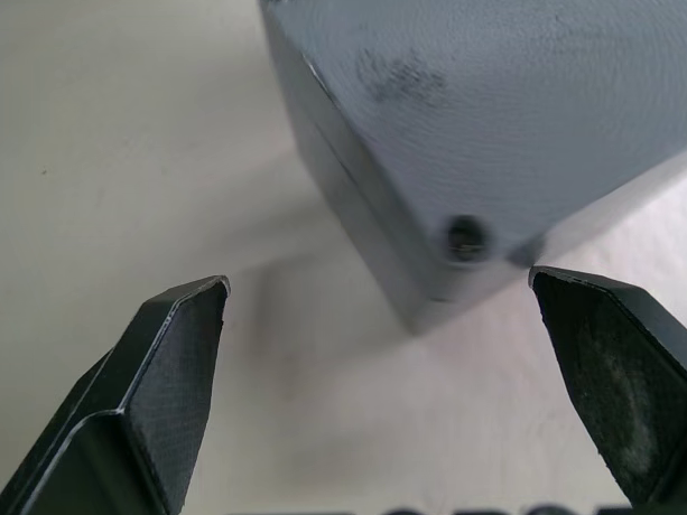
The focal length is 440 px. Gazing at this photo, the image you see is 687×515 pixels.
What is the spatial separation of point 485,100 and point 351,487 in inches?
3.68

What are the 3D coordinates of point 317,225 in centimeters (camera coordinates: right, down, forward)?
(-0.8, -1.0, 13.2)

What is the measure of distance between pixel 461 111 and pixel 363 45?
21 mm

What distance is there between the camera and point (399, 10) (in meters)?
0.081

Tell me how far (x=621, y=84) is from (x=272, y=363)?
9.9 centimetres

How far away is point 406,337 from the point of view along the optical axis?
121 mm

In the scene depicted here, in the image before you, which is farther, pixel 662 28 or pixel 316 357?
pixel 316 357

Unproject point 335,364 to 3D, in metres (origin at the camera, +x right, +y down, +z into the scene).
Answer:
(-0.002, 0.029, 0.119)

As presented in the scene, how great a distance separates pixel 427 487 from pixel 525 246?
69mm

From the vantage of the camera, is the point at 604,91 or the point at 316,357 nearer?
the point at 604,91

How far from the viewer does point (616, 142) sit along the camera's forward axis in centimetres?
7.4

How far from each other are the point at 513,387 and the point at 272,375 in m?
0.064

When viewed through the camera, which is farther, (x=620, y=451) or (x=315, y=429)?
(x=315, y=429)

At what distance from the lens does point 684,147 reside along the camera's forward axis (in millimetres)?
73

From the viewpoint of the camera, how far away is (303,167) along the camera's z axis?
5.40 inches

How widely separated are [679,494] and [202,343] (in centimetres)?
8.1

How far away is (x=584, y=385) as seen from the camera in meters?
0.083

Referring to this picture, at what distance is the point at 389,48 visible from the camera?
0.254 feet

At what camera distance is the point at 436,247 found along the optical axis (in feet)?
0.231

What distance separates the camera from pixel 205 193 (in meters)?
0.136

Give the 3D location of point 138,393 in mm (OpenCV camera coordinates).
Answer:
(-29, 19, 62)
